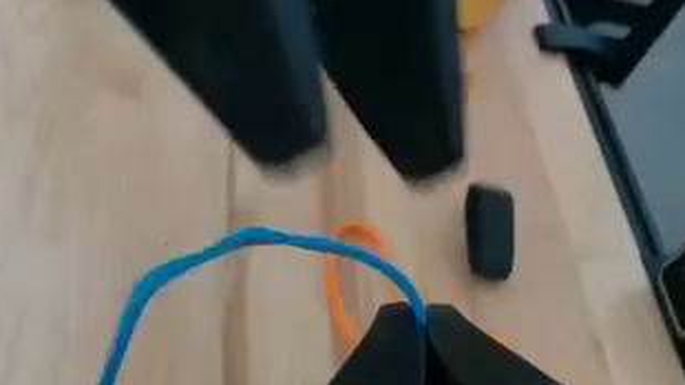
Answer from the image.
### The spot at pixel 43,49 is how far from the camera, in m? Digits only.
0.383

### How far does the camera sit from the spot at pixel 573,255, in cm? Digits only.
38.7

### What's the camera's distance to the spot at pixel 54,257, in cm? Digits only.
30.9

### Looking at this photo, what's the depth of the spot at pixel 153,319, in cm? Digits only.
30.2

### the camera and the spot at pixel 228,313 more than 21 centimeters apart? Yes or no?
Yes

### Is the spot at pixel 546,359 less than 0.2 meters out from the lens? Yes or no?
No

